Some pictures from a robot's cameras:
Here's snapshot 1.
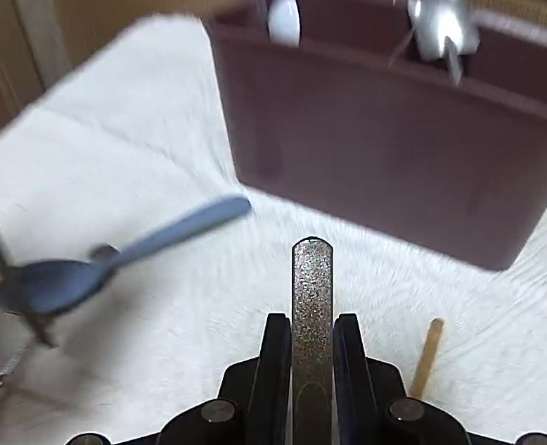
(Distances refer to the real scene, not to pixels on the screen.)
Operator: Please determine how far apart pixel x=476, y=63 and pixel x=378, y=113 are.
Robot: Approx. 8.0 centimetres.
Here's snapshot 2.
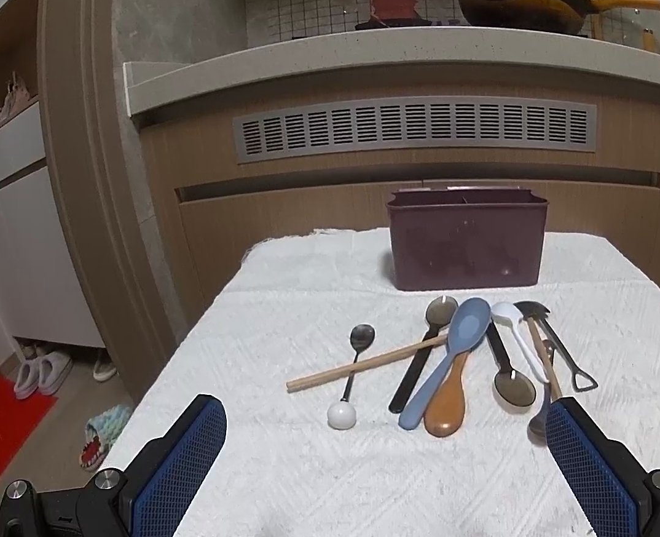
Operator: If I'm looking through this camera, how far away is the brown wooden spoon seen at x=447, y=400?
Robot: Approx. 26.5 centimetres.
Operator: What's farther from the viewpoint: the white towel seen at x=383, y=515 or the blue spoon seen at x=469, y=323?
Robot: The blue spoon.
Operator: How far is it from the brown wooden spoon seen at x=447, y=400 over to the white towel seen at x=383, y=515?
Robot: Approx. 10.5 centimetres.
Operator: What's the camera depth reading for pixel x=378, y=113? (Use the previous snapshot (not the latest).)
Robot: Approx. 18.0 centimetres.
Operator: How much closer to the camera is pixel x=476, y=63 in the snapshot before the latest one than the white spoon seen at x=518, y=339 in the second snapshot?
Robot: 11.9 centimetres.
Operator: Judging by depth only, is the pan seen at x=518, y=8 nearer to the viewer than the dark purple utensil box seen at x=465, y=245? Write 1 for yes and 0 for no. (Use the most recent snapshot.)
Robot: 0
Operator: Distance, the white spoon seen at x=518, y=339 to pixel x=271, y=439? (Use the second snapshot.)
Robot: Approx. 24.3 centimetres.
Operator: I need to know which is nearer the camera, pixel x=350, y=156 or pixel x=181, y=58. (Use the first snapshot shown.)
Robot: Pixel x=350, y=156.
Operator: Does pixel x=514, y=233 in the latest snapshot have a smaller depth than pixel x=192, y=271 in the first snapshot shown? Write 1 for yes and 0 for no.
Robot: 0
